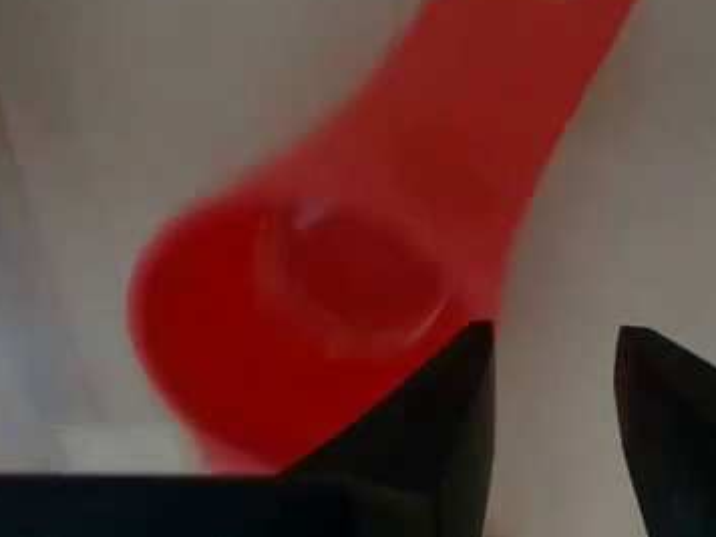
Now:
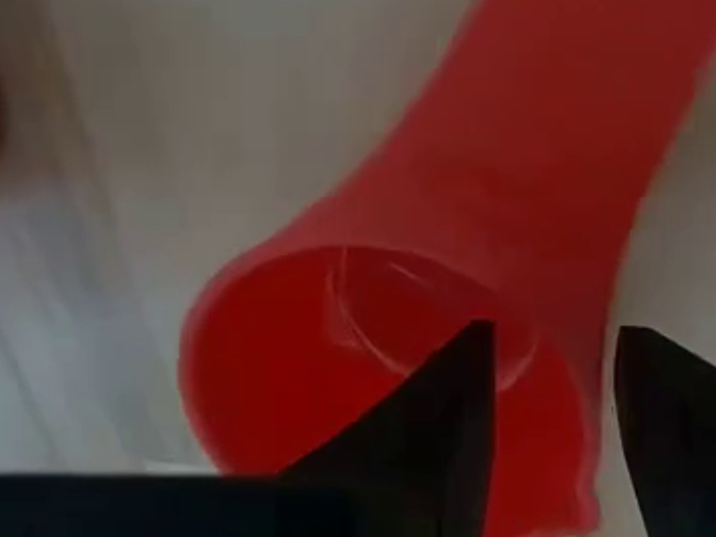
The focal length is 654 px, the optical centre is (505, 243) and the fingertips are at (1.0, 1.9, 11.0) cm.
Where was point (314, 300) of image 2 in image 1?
[247, 259]
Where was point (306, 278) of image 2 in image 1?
[242, 235]
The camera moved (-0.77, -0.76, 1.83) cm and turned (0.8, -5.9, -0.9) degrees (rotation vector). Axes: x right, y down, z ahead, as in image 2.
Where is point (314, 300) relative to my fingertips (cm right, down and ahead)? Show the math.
Match in image 1: (247, 259)
Lens distortion: small
Corrected for the turn = (247, 259) rotated by (-0.8, 5.9, 0.9) degrees = (322, 264)
Disparity in y = 264 - 300 = -36 px
Pixels from centre = 264 - 243 = 21 px
Depth = (focal length × move down - pixels from centre × move ahead) / disparity = (654 × (-0.76) - 21 × 1.83) / (-36) = (-497.04 - 38.43) / (-36) = -535.47 / (-36) = 14.9 cm
Right of the camera = (x - centre x) × depth / focal length = (314 - 505) × 14.9 / 654 = -4.4 cm
Down from the camera = (y - centre y) × depth / focal length = (300 - 243) × 14.9 / 654 = 1.3 cm
Offset = (right, down, depth) - fingertips = (-4.4, 1.3, 14.9) - (1.0, 1.9, 11.0) = (-5.4, -0.6, 3.9) cm
Between the fingers? no
